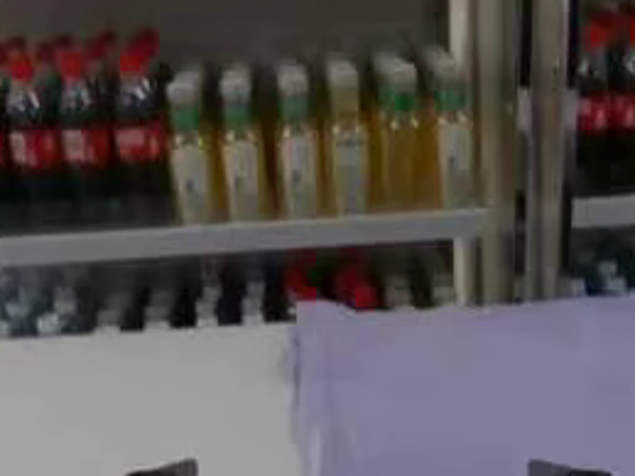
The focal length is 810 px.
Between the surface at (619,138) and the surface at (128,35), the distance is 0.78 m.
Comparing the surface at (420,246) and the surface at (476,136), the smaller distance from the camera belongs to the surface at (476,136).
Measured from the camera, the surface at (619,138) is 1.14 m away.
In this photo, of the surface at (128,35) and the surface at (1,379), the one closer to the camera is the surface at (1,379).
